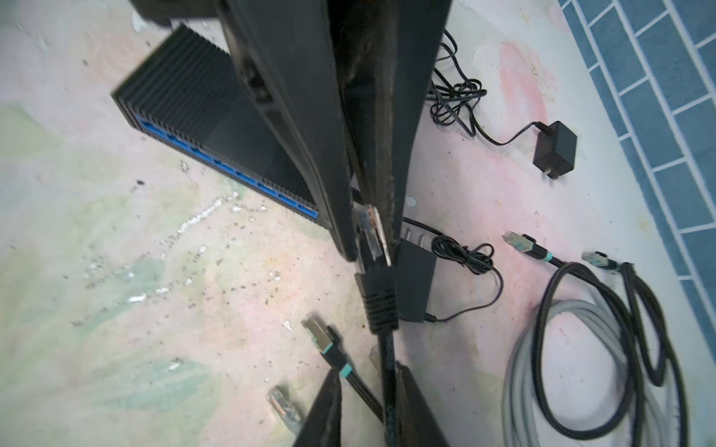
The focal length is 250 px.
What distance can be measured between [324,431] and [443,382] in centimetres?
16.4

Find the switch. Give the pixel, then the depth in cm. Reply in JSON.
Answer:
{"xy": [184, 96], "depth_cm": 16.1}

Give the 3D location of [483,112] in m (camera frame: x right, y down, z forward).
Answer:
(0.146, -0.120, 0.297)

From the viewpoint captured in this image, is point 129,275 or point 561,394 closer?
point 129,275

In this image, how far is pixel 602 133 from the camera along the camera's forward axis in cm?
37.9

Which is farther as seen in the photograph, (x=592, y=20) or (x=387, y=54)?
(x=592, y=20)

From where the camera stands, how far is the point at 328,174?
0.234 ft

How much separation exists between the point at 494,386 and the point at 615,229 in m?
0.283

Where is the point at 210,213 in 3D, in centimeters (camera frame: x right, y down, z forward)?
(-9.7, -0.6, 17.2)

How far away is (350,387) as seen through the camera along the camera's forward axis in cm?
17.0

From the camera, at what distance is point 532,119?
327mm

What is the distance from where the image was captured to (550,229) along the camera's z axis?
28.2cm

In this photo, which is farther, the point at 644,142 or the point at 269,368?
the point at 644,142

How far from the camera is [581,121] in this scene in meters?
0.366

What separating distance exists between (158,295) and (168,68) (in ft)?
0.424

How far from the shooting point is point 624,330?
0.241 metres

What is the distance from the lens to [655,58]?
14.62 inches

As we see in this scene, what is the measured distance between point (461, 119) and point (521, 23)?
0.771ft
